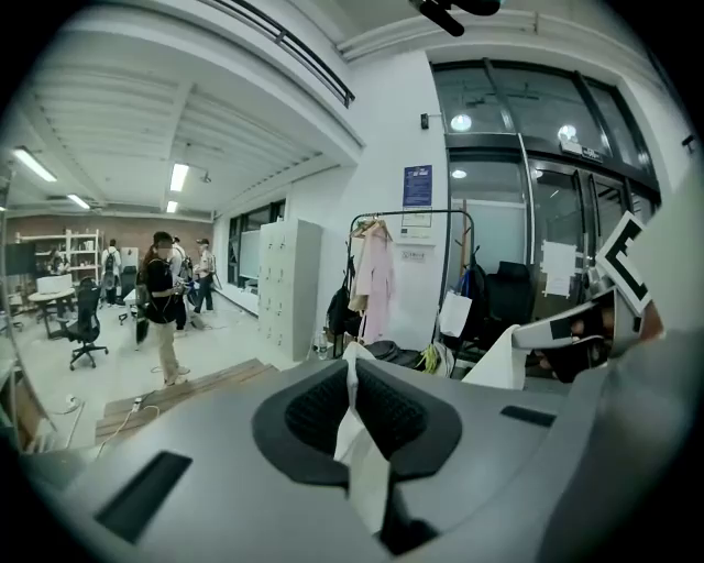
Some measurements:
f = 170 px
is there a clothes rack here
Yes.

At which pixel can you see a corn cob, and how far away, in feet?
No corn cob in this image.

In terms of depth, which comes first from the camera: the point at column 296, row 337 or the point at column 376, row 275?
The point at column 376, row 275.

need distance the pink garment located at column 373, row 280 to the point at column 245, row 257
Approximately 13.6 feet.

